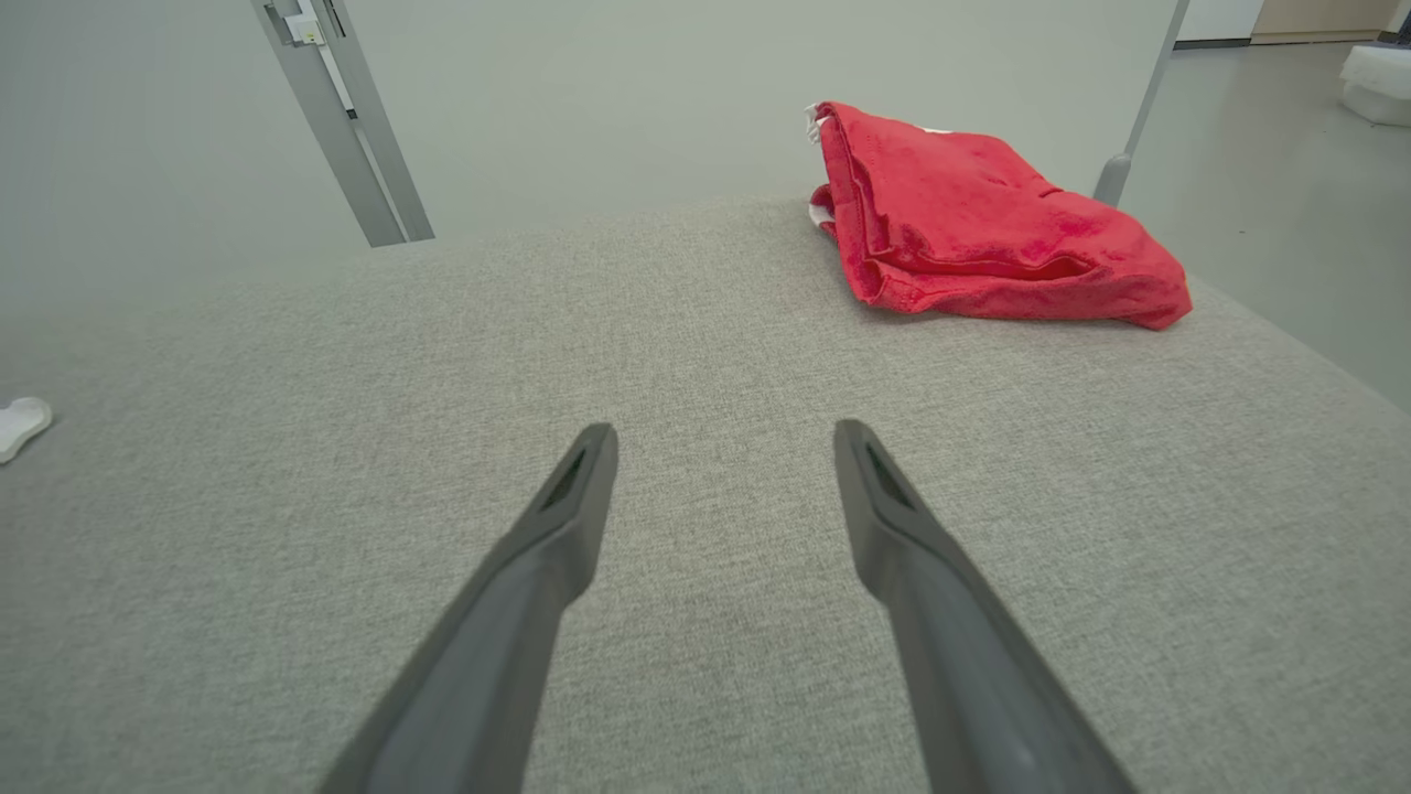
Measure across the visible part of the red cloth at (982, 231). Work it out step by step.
Physical size ≈ 18.5 cm
Endpoints: (814, 195), (1184, 276)
Size in pixels = √((1184 − 814)² + (276 − 195)²) = 379 px
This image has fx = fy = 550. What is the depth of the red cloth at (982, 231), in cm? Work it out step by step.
Depth = focal length × physical size ÷ size in pixels = 550 × 18.5 ÷ 379 = 26.8 cm
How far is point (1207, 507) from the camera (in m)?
0.171
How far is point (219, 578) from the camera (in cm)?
16.5
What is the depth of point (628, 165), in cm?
65.8
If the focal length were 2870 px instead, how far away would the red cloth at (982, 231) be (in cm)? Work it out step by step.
Depth = focal length × physical size ÷ size in pixels = 2870 × 18.5 ÷ 379 = 140.1 cm
